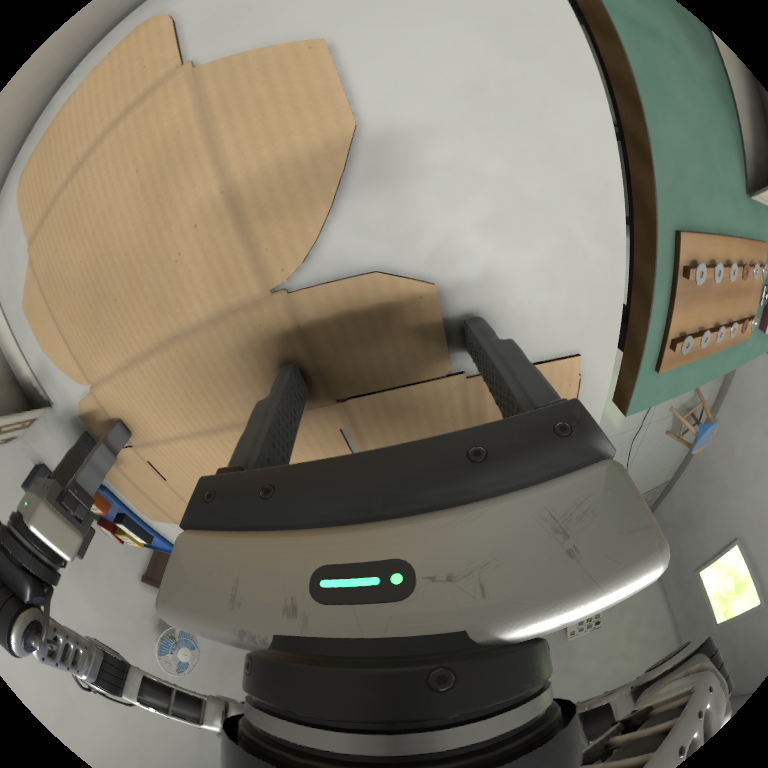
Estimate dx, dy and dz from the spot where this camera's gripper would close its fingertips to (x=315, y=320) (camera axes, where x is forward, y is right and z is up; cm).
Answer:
(-1.2, -3.3, 1.7)

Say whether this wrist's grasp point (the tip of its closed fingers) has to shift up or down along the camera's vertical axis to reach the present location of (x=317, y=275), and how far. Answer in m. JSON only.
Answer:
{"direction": "up", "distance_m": 0.037}

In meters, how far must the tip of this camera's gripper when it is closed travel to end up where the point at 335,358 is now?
0.024

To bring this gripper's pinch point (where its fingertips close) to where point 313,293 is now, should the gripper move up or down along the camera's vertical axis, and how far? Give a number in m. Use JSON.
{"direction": "up", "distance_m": 0.029}

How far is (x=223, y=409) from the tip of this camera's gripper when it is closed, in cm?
11.3

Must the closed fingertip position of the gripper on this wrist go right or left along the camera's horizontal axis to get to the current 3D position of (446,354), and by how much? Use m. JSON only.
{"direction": "right", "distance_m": 0.034}

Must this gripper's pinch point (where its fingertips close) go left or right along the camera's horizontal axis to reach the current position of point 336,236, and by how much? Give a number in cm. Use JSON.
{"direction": "left", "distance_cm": 2.0}

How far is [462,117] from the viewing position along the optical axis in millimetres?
85

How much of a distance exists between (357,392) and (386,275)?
0.069m

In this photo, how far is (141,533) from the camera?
320 millimetres

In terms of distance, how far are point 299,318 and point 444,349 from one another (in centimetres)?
7.6

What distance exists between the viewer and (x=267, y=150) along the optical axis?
90 millimetres

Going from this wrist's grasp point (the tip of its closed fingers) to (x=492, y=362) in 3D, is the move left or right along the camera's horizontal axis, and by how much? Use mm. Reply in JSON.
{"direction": "right", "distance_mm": 43}

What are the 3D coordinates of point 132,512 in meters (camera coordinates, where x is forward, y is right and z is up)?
(0.304, -0.397, -0.203)

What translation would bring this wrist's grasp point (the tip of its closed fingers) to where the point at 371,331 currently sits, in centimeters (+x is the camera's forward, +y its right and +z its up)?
(-0.9, -0.5, 1.2)

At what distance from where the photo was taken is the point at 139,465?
22.2cm

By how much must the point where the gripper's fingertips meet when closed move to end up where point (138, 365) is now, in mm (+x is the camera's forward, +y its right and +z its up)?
(1, -171, -1)

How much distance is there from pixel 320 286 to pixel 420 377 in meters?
0.072

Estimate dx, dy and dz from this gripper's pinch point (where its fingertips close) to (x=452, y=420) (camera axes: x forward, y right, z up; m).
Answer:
(0.026, 0.044, -0.037)

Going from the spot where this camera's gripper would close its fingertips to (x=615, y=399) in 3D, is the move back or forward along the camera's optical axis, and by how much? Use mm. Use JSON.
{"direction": "forward", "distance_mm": 47}
